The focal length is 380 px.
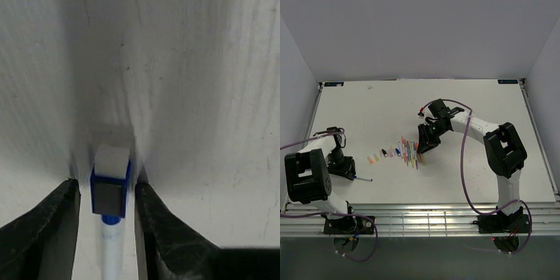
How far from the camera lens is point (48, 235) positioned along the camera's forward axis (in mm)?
88

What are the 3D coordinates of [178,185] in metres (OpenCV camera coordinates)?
(0.015, 0.017, 0.144)

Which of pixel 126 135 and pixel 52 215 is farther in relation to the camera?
pixel 126 135

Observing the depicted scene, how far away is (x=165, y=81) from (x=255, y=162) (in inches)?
1.78

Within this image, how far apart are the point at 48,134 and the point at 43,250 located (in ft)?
0.189

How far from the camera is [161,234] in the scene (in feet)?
0.291

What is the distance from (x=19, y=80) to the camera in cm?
11.5

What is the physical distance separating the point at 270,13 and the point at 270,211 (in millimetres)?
85

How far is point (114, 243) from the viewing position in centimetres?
16.6

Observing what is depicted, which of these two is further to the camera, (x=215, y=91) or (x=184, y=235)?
(x=215, y=91)

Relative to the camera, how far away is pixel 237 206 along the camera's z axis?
0.489ft

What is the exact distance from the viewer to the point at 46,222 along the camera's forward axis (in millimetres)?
96

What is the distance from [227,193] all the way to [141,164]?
0.035 metres

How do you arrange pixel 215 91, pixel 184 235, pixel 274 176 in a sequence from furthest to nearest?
pixel 274 176
pixel 215 91
pixel 184 235

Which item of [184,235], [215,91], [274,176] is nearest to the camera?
[184,235]

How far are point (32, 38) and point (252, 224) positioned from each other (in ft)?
0.372

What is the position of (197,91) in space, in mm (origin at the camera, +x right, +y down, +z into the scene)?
(17, -14, 110)

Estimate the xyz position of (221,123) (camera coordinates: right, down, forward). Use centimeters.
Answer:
(2.5, -0.5, 11.8)

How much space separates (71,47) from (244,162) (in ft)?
0.227

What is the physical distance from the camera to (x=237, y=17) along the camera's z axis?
92 millimetres

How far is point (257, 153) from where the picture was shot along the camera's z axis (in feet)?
0.411

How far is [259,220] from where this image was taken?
15.4 cm

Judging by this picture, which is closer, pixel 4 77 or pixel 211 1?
pixel 211 1
